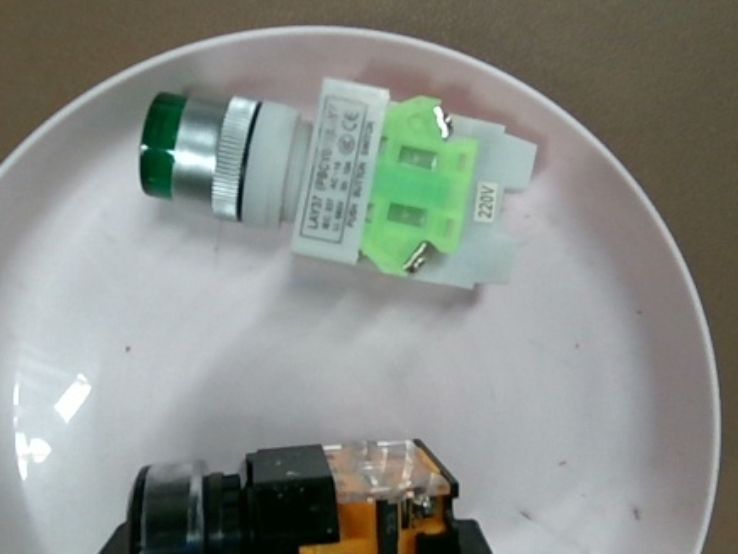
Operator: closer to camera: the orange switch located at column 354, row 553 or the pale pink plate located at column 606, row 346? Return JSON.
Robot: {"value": "orange switch"}
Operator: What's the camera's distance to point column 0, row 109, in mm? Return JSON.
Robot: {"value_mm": 156}
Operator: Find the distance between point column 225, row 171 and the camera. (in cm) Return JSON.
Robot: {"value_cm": 13.9}
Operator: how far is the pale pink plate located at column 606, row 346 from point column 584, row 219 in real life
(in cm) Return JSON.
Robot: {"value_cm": 3.3}
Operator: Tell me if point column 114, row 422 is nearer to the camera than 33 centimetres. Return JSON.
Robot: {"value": true}
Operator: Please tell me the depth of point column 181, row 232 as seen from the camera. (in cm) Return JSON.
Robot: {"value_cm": 15.8}
